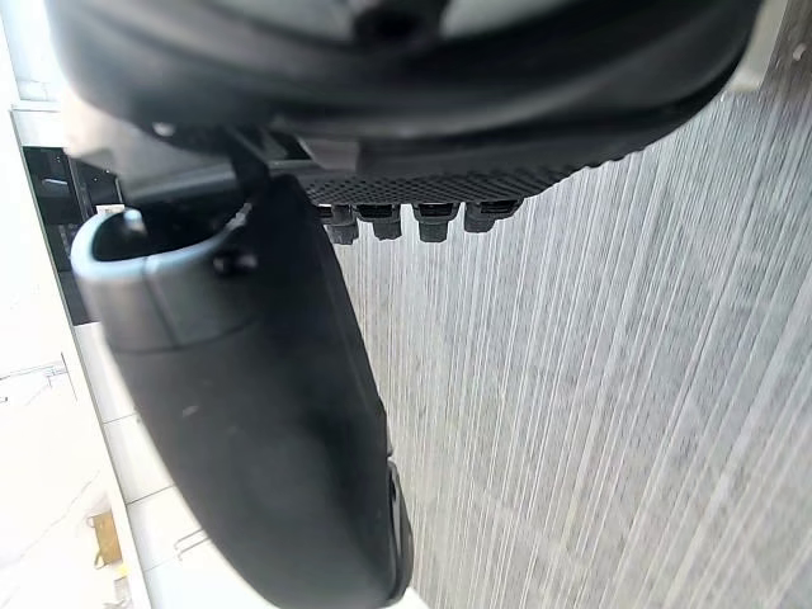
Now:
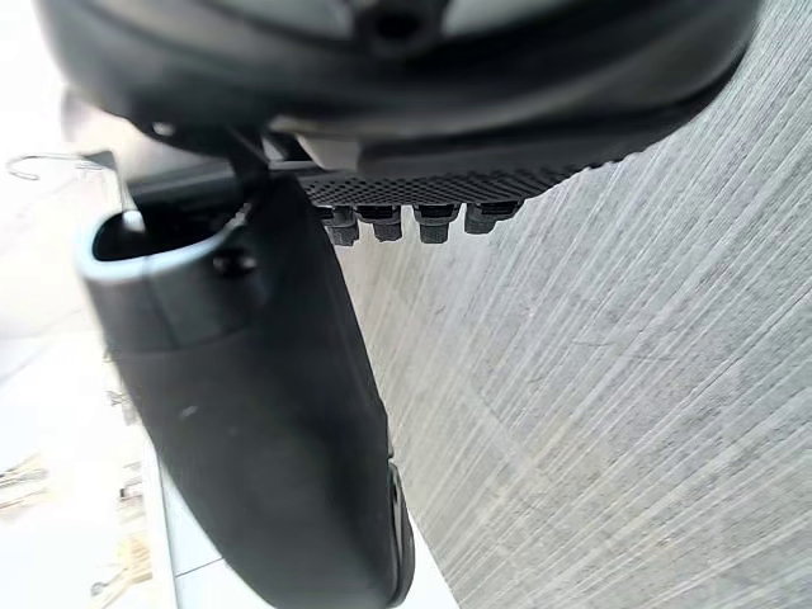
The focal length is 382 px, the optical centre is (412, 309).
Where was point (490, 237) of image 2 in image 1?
[444, 334]
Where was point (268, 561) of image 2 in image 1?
on the gripper
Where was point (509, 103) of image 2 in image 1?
on the gripper
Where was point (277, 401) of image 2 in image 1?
on the gripper
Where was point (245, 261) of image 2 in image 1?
on the gripper
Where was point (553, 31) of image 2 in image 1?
on the gripper
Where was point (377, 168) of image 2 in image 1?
on the gripper
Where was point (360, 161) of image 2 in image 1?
on the gripper
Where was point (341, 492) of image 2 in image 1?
on the gripper
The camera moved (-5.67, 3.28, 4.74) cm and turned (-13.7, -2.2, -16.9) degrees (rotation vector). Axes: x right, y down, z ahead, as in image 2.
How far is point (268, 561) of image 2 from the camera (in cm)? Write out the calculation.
In image 1: it moves with the camera, so can't triangulate
Estimated depth ≈ 6.3 cm
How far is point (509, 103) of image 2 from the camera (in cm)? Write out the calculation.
In image 1: it moves with the camera, so can't triangulate
Estimated depth ≈ 5.3 cm
